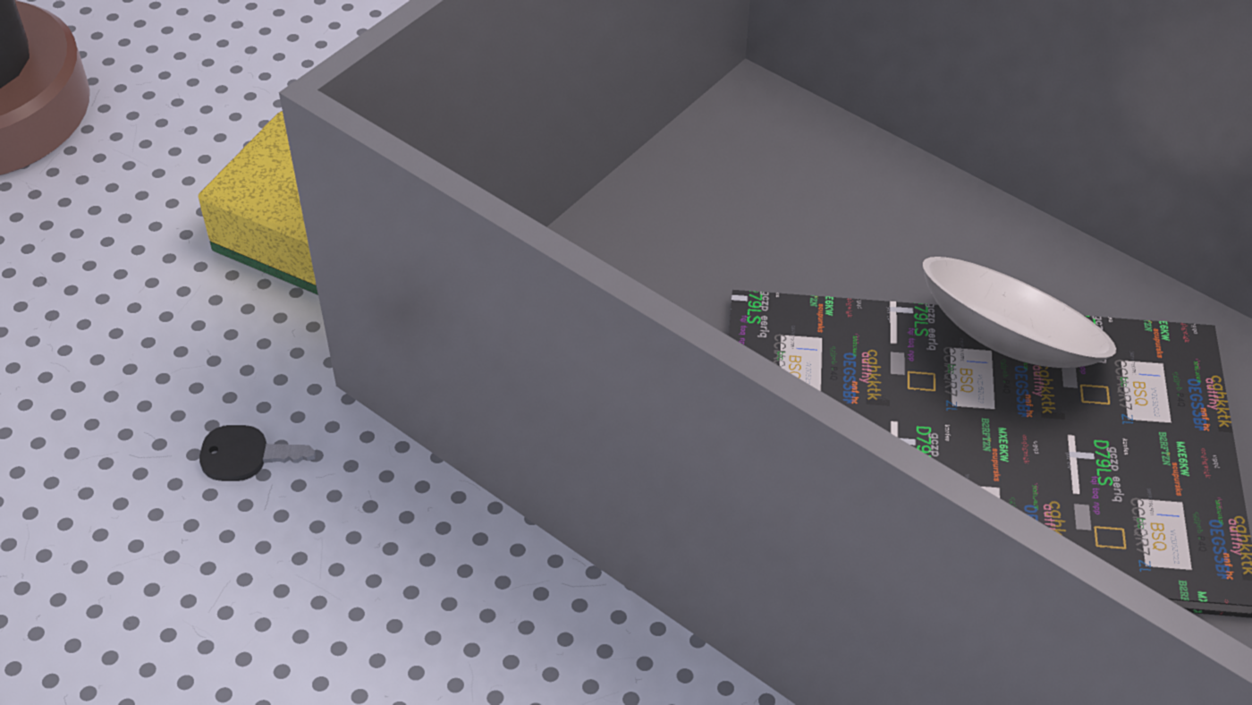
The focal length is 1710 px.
(1) Verify: the key @ 244,453 has smaller depth from the camera than the spot at 731,177.
Solution: yes
(2) Compute the norm of the vector from the key @ 244,453 to the bowl @ 1015,313. Report lengths in cm. Just the number.
Solution: 34.4
(3) Need depth of the spot at 1171,199 from the camera. Report lengths in cm. Just the number.
Solution: 76.8
